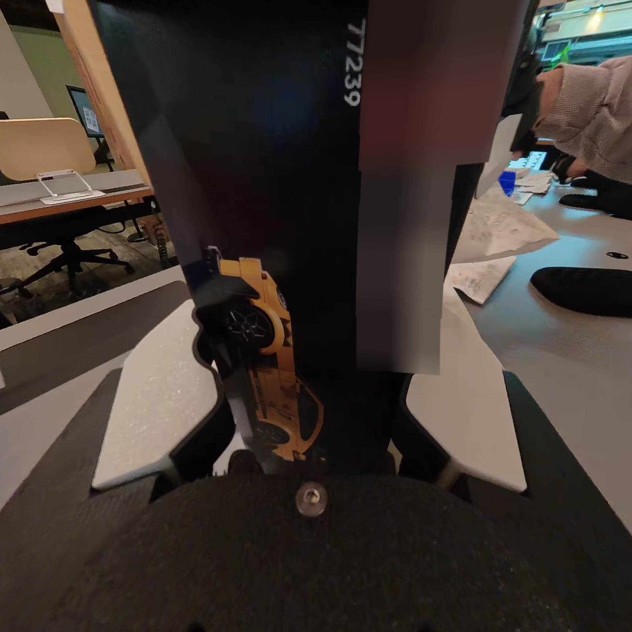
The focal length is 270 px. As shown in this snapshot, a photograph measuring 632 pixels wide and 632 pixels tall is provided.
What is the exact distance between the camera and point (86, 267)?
7.061 ft

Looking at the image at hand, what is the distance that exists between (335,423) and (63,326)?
0.48m

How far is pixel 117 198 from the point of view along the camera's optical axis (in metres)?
1.27

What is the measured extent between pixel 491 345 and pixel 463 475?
346mm

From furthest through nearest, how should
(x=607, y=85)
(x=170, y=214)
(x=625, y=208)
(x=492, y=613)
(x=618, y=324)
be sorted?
(x=625, y=208)
(x=618, y=324)
(x=607, y=85)
(x=170, y=214)
(x=492, y=613)

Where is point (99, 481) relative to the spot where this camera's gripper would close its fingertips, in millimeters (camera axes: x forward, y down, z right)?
(-89, 43, -44)

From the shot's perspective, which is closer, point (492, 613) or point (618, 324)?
point (492, 613)

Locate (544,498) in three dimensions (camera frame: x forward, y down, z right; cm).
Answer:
(5.3, 3.7, 4.6)

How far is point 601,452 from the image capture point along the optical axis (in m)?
0.23

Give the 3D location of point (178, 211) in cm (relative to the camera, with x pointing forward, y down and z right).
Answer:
(7.8, -3.1, -4.1)

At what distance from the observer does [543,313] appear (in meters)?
0.40

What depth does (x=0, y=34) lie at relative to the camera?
4.05m

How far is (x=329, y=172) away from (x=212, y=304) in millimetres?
59

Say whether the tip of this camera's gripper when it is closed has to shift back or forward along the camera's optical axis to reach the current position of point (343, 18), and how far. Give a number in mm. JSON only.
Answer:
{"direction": "back", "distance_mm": 96}

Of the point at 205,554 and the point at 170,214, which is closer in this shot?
the point at 205,554

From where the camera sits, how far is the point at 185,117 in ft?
0.21

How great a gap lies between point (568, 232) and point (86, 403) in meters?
0.95

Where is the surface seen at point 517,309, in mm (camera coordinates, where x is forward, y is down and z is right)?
(403, -10, 306)

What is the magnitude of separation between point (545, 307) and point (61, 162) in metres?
1.84

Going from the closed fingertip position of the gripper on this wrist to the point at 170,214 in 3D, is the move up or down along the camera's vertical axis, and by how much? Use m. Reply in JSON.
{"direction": "up", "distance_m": 0.021}

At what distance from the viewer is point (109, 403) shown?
70mm

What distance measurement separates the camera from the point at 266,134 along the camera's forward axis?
0.06 metres

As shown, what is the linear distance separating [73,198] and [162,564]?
5.475 feet

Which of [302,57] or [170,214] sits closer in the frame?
[302,57]

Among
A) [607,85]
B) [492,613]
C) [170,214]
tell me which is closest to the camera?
[492,613]

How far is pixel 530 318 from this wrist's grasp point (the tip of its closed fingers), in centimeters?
39.8

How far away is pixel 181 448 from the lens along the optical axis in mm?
60
